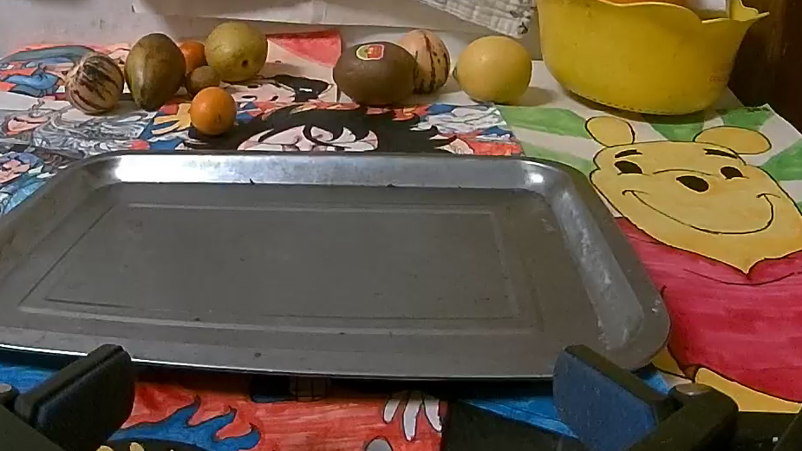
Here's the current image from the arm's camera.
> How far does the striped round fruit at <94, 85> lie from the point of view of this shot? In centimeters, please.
47.2 centimeters
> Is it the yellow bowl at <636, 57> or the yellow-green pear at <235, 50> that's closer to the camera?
the yellow bowl
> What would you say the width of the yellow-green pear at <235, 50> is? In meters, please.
0.055 meters
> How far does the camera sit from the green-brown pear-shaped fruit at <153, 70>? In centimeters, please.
49.4 centimeters
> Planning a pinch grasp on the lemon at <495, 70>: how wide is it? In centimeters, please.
6.2 centimeters
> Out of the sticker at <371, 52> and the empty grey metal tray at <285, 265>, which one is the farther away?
the sticker
